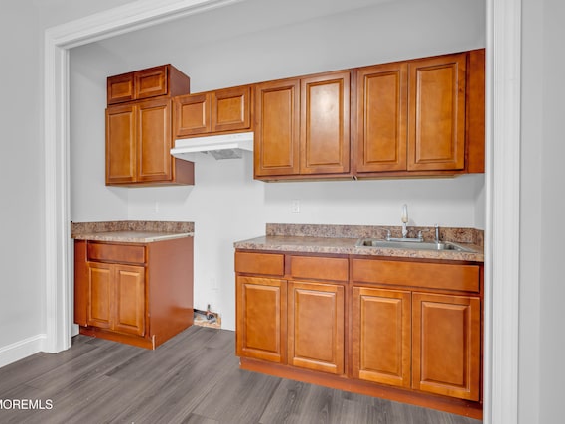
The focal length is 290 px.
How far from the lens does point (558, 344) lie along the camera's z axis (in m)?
1.13

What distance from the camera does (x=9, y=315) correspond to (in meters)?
2.19

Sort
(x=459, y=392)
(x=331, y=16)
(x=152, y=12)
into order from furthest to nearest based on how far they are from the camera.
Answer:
(x=331, y=16)
(x=152, y=12)
(x=459, y=392)

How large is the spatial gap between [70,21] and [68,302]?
234cm

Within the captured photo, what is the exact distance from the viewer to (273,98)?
2.28 m

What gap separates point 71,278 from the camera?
2625 mm

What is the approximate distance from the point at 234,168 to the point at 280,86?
91 centimetres

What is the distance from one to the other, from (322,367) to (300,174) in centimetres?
135

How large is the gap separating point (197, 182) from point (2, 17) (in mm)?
1906

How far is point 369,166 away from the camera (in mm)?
2075

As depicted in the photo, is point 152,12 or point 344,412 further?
point 152,12

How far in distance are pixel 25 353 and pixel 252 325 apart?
6.13 ft

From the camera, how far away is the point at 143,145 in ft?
9.12

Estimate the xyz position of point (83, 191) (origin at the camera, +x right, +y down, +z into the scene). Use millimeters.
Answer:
(-1950, -205, 2802)

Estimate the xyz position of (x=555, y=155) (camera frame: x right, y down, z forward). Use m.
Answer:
(1.04, -0.22, 1.16)

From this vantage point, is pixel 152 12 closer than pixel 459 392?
No

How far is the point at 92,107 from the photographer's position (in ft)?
9.45

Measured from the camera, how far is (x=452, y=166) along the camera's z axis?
1908mm

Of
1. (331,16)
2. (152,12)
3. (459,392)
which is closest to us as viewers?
(459,392)

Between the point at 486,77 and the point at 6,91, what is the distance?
319 cm

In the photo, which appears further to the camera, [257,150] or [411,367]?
[257,150]

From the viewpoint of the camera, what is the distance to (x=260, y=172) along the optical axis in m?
2.35

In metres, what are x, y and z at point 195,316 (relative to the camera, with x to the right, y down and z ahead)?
(-0.90, 1.07, 2.97)
